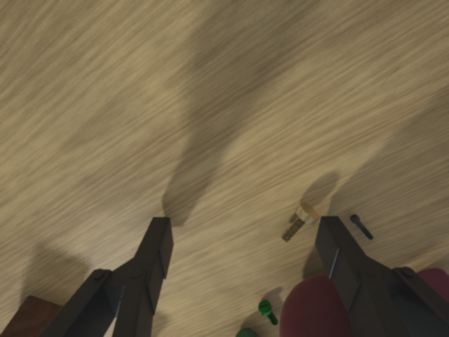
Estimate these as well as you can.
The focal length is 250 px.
Question: How far ahead of the fingertips, along the gripper's axis, is the surface at (121, 245)? Answer in centimetres.
Answer: About 0.5 cm along the axis.

Question: Operator question: is the bolt at (360, 225) on the right of the gripper? Return a boolean.
Answer: True

Question: The bolt at (304, 216) — how much sideways and how much up or down to line up? Answer in centimetres.
Answer: Move 2.9 cm to the right and 1.4 cm up to align with the bolt at (304, 216).

Question: If the gripper were to line up with the bolt at (267, 311), would it shift left or right?
Answer: The answer is right.

Question: how far to strafe and how far to raise or lower to aim at the cube
Answer in centimetres.
Answer: 13.9 cm to the left and 6.9 cm down should do it.

Question: Should you shift left or right to be lined up with the surface at (85, 246)?
Answer: I'd say left.

Question: I'd like the distance from the camera to the cube. Answer in centimetres.
Answer: Looks like 16.4 cm.

